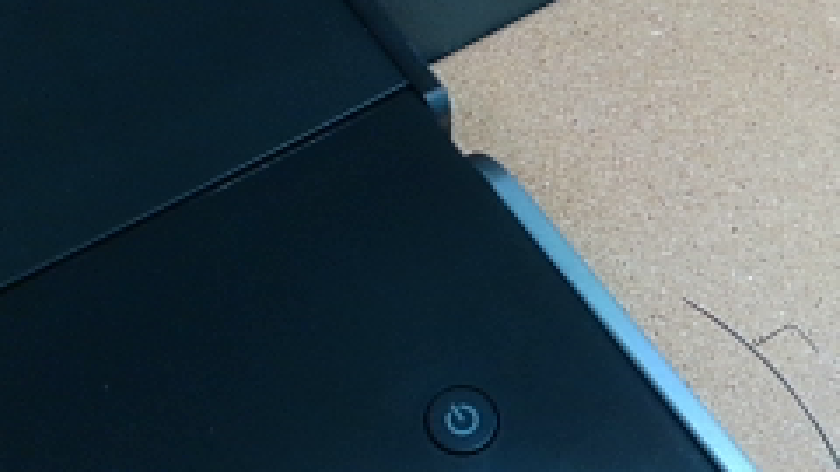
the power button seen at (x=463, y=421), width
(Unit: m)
0.011 meters.
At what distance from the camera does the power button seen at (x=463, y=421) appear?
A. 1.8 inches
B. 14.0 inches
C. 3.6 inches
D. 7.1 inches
D.
